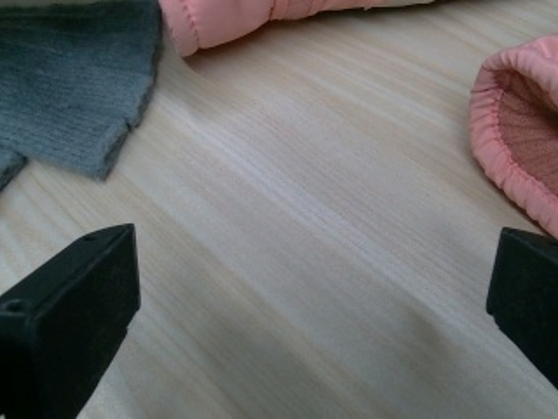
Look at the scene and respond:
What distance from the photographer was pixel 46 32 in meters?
0.169

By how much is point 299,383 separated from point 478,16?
0.174 metres

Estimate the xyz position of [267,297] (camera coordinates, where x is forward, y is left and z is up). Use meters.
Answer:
(0.120, 0.004, -0.028)

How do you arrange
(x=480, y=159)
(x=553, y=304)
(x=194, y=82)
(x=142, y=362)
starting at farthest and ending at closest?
(x=194, y=82)
(x=480, y=159)
(x=142, y=362)
(x=553, y=304)

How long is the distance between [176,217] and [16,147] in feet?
0.239

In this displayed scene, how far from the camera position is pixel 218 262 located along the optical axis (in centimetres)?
12.5

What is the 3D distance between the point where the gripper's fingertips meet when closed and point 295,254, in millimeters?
15

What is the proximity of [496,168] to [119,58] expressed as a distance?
15.4 centimetres

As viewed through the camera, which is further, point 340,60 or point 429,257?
point 340,60

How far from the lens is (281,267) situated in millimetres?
124

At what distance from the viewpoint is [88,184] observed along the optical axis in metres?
0.139

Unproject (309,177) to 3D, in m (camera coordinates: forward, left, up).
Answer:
(0.139, -0.011, 0.012)

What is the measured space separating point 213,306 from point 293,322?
2.6 centimetres

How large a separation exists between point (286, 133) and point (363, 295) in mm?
67

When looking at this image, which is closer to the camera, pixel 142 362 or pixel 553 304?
pixel 553 304

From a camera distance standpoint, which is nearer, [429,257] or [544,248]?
[544,248]

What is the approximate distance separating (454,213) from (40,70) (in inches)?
7.00

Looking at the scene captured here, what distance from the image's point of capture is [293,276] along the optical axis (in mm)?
123

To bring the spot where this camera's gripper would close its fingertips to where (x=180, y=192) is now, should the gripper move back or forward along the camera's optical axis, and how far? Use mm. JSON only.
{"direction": "forward", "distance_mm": 24}

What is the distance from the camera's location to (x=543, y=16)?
0.171 metres

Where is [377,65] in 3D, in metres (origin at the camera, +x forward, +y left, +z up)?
(0.161, -0.042, 0.061)

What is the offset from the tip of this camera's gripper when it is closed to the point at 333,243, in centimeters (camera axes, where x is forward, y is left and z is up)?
(1.5, -1.1, -0.3)

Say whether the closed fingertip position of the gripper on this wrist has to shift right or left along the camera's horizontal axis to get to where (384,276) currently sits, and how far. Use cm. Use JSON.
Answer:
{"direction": "right", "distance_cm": 2.6}

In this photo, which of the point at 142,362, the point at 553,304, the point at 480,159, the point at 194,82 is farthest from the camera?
the point at 194,82

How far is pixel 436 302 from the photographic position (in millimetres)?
118

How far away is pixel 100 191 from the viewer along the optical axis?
138 mm

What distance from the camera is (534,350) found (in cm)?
7.7
